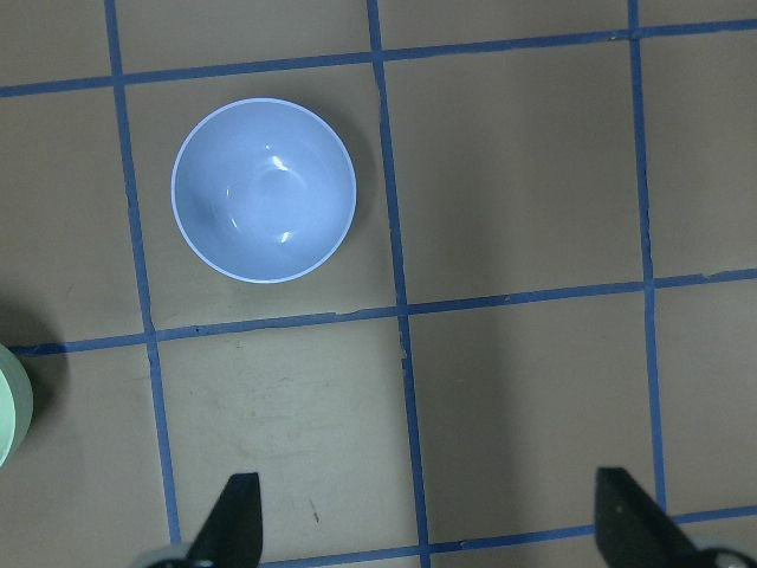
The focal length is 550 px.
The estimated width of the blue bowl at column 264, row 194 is 150 millimeters.
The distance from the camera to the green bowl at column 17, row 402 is 468 millimeters.
